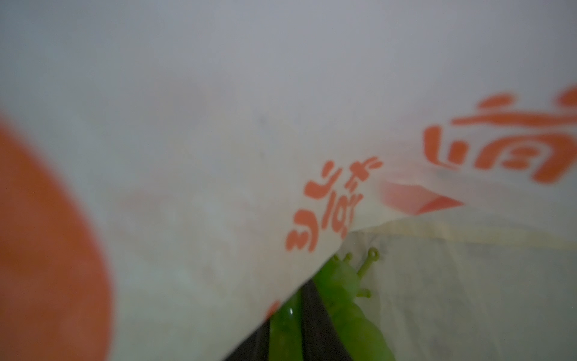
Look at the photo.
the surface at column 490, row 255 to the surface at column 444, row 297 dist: 1.5 inches
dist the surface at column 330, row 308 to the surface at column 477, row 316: 3.5 inches
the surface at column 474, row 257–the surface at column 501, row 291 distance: 0.8 inches
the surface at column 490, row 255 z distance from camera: 4.7 inches
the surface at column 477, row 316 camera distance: 4.4 inches
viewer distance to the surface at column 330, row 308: 3.7 inches
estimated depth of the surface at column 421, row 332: 4.4 inches
